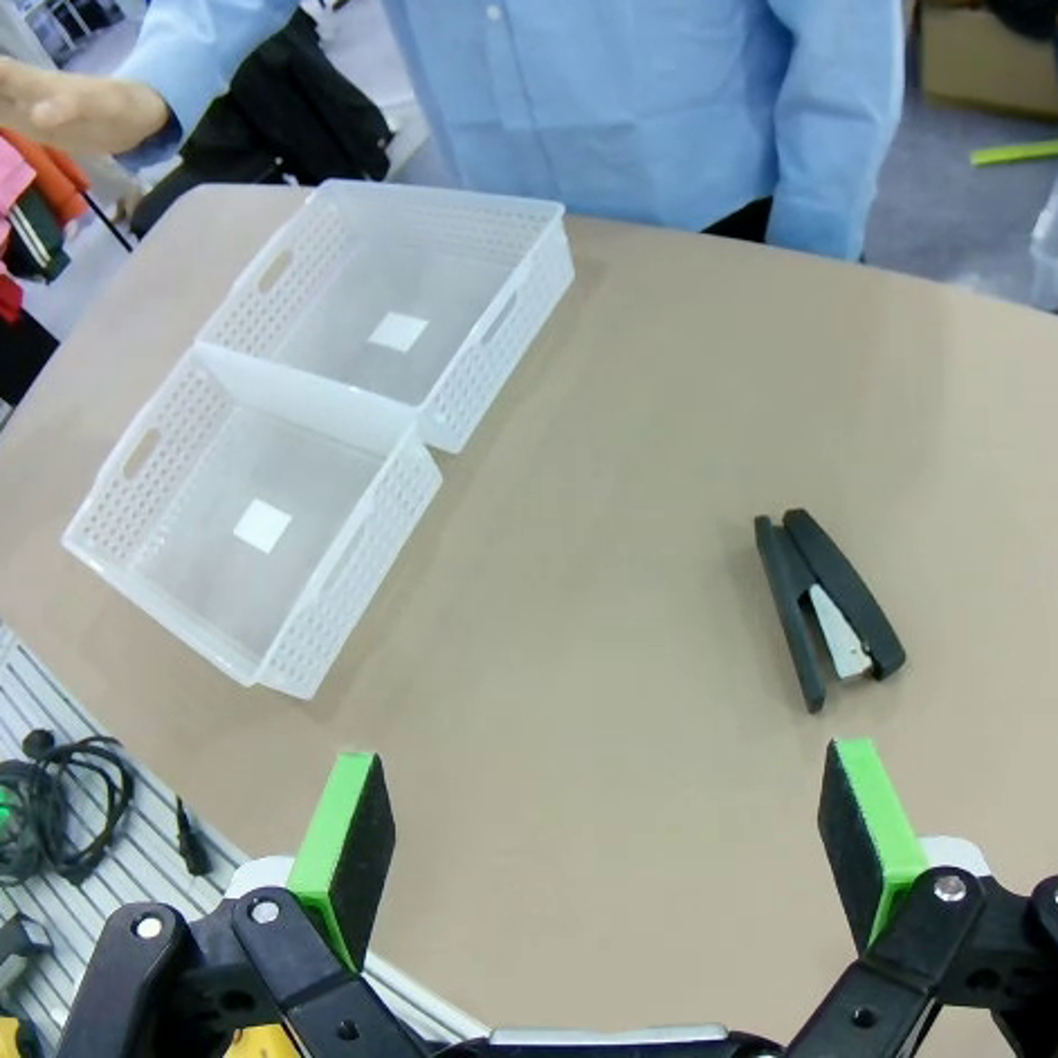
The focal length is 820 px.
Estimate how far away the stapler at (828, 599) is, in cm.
47.5
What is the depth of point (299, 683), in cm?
52.9
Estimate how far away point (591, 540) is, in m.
0.55
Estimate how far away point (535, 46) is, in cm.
57.1
